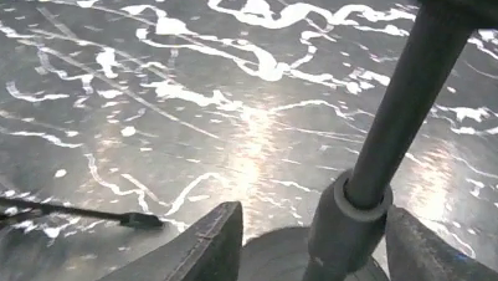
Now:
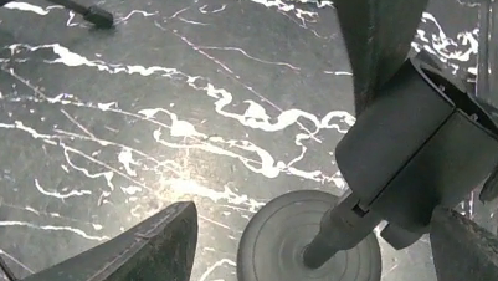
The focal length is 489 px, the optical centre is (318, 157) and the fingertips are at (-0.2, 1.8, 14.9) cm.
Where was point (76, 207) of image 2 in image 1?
[50, 111]
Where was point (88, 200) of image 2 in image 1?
[63, 105]
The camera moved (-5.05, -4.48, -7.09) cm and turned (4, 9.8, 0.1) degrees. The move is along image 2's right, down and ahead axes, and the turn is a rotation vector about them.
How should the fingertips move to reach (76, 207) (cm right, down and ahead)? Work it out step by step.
Same point in image 1: (50, 111)
Lens distortion: small
With the camera's turn undone = (50, 111) rotated by (-4, -9.8, -0.1) degrees = (-70, 142)
Parallax in x = -70 − 76 = -146 px
Pixels from centre = -70 − 318 = -388 px
Depth = (focal length × move right − pixels from centre × move ahead) ÷ parallax = (489 × (-5.05) − (-388) × (-7.09)) ÷ (-146) = (-2469.45 − 2750.92) ÷ (-146) = -5220.37 ÷ (-146) = 35.8 cm
Right of the camera ≈ -17.9 cm
Down from the camera ≈ 3.7 cm
Offset = (right, down, depth) − fingertips = (-17.9, 3.7, 35.8) − (-0.2, 1.8, 14.9) = (-17.7, 1.9, 20.9) cm
Is that point where the fingertips would close? no
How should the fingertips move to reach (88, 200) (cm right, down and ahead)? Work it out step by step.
Same point in image 1: (63, 105)
Lens distortion: small
With the camera's turn undone = (63, 105) rotated by (-4, -9.8, -0.1) degrees = (-53, 136)
Parallax in x = -53 − 88 = -141 px
Pixels from centre = -53 − 318 = -371 px
Depth = (focal length × move right − pixels from centre × move ahead) ÷ parallax = (489 × (-5.05) − (-371) × (-7.09)) ÷ (-141) = (-2469.45 − 2630.39) ÷ (-141) = -5099.84 ÷ (-141) = 36.2 cm
Right of the camera ≈ -17.2 cm
Down from the camera ≈ 3.3 cm
Offset = (right, down, depth) − fingertips = (-17.2, 3.3, 36.2) − (-0.2, 1.8, 14.9) = (-17.0, 1.5, 21.3) cm
Is that point where the fingertips would close? no
